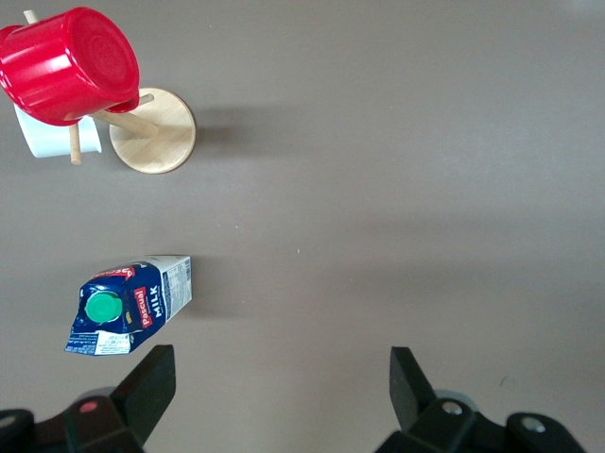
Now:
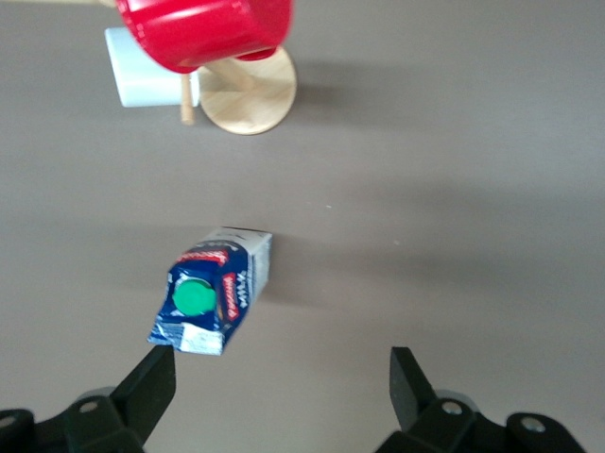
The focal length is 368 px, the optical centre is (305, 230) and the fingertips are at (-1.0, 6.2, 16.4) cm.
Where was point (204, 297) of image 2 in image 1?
[112, 305]
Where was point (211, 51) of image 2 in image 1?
[83, 108]
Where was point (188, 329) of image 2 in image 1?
[101, 336]
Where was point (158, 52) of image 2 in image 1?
[38, 113]
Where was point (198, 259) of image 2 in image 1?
[107, 275]
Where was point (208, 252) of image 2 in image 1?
[117, 269]
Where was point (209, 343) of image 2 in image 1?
[118, 344]
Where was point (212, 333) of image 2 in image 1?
[120, 335]
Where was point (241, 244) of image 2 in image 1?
[153, 264]
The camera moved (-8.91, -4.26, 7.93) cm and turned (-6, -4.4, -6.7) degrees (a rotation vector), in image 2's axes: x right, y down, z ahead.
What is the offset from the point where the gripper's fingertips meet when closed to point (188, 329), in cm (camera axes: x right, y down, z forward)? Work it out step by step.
Same point in image 1: (101, 336)
Lens distortion: small
Corrected for the turn = (101, 336) rotated by (6, 4.4, 6.7) degrees = (132, 271)
Disparity in y = 271 − 329 = -58 px
Pixels from centre = 271 − 230 = 41 px
Depth = (focal length × move down − pixels from centre × move ahead) / disparity = (368 × (-4.26) − 41 × 7.93) / (-58) = (-1567.68 − 325.13) / (-58) = -1892.81 / (-58) = 32.6 cm
Right of the camera = (x − centre x) × depth / focal length = (188 − 305) × 32.6 / 368 = -10.4 cm
Down from the camera = (y − centre y) × depth / focal length = (329 − 230) × 32.6 / 368 = 8.8 cm
From the fingertips = (right, down, depth) − fingertips = (-10.4, 8.8, 32.6) − (-1.0, 6.2, 16.4) = (-9.4, 2.6, 16.2) cm
Between the fingers? no
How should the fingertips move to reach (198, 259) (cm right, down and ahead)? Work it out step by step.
Same point in image 1: (107, 275)
Lens distortion: small
Corrected for the turn = (107, 275) rotated by (6, 4.4, 6.7) degrees = (141, 215)
Disparity in x = 141 − 198 = -57 px
Pixels from centre = 141 − 305 = -164 px
Depth = (focal length × move right − pixels from centre × move ahead) / disparity = (368 × (-8.91) − (-164) × 7.93) / (-57) = (-3278.88 − (-1300.52)) / (-57) = -1978.36 / (-57) = 34.7 cm
Right of the camera = (x − centre x) × depth / focal length = (198 − 305) × 34.7 / 368 = -10.1 cm
Down from the camera = (y − centre y) × depth / focal length = (259 − 230) × 34.7 / 368 = 2.7 cm
From the fingertips = (right, down, depth) − fingertips = (-10.1, 2.7, 34.7) − (-1.0, 6.2, 16.4) = (-9.1, -3.5, 18.3) cm
Between the fingers? no
